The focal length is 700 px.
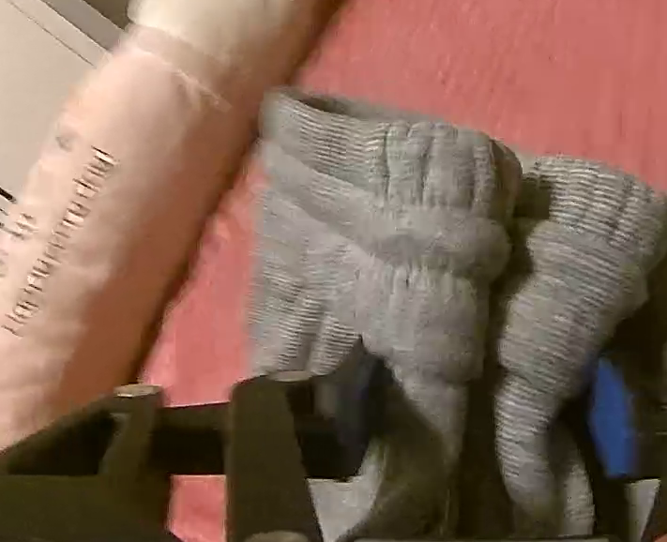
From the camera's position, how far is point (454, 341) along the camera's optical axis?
117 millimetres

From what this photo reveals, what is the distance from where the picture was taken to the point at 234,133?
1.737 feet

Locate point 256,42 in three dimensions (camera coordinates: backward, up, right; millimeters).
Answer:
(-512, 171, -63)

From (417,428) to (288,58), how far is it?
46.2 centimetres

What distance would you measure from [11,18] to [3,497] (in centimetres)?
147.1

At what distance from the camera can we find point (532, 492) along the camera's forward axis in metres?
0.116

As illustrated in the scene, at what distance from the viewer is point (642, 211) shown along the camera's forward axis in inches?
4.68

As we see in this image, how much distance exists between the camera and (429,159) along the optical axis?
12.1cm

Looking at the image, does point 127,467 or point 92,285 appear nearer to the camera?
point 127,467

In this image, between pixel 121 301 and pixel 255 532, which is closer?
pixel 255 532

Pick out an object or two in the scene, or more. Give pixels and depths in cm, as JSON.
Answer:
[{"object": "sweatpants", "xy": [465, 239], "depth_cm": 11.7}, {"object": "pillow", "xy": [99, 220], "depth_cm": 48.9}]

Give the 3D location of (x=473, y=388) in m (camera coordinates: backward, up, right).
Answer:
(-0.122, -0.021, 0.024)

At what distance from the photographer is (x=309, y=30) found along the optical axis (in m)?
0.548

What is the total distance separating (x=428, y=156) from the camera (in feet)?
0.399

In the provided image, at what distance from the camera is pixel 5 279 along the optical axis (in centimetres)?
48.7

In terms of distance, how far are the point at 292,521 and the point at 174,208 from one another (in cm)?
46.8

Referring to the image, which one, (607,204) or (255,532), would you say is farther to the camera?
(607,204)

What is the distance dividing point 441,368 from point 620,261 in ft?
0.124
